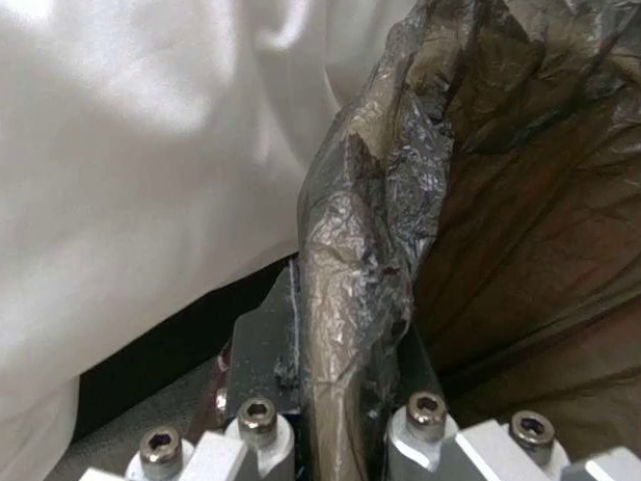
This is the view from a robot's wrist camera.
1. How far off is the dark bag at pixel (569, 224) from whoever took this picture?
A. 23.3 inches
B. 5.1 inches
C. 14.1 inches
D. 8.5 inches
D. 8.5 inches
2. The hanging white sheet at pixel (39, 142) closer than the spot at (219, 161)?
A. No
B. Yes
B. Yes
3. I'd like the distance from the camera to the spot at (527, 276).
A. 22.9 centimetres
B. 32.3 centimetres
A. 22.9 centimetres
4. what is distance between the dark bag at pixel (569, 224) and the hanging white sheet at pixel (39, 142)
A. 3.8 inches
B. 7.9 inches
B. 7.9 inches
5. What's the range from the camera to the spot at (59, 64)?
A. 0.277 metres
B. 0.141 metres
B. 0.141 metres
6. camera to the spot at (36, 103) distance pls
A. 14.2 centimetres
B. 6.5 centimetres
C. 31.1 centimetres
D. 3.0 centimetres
A. 14.2 centimetres
